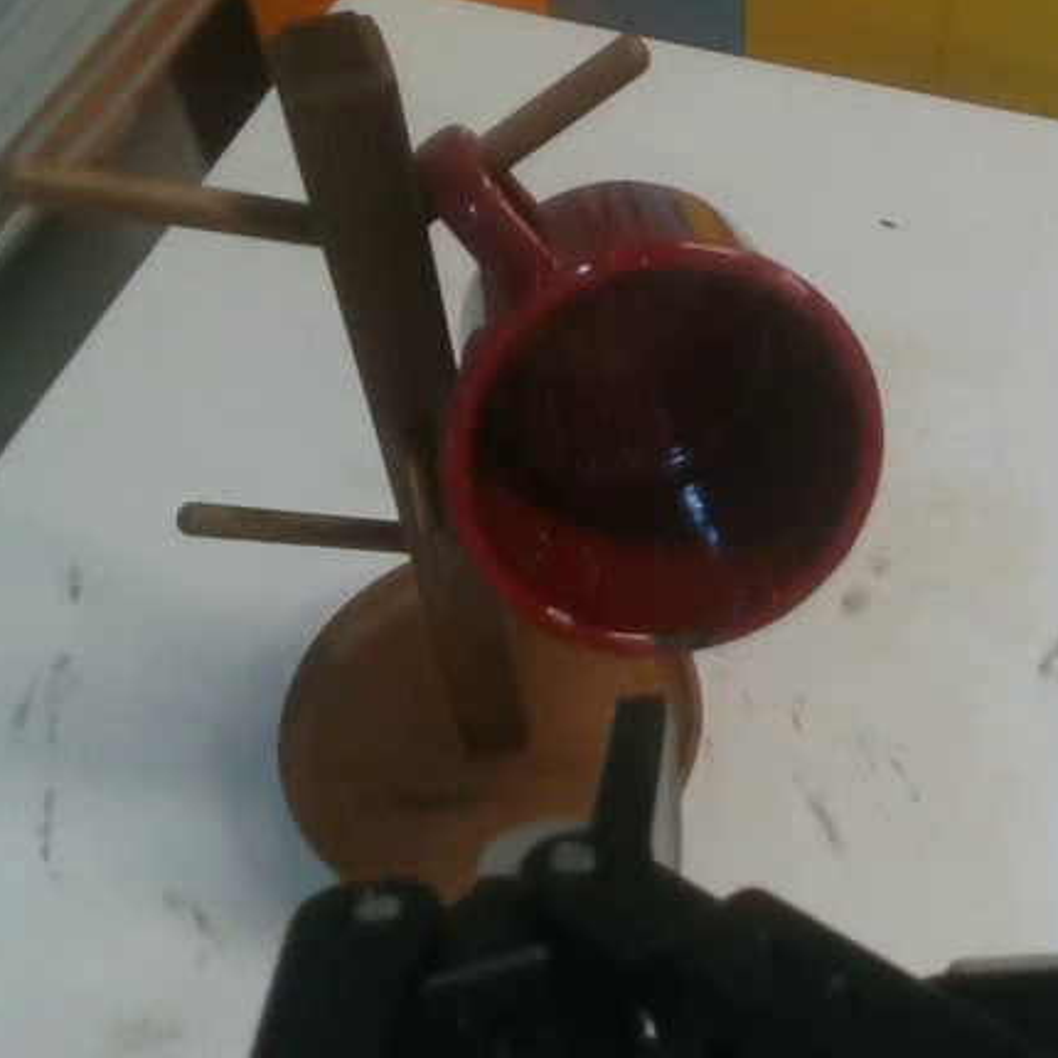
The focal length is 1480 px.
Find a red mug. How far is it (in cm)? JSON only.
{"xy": [665, 424], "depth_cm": 40.6}
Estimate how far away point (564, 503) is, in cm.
39.3
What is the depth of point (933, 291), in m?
0.69
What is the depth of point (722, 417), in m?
0.41
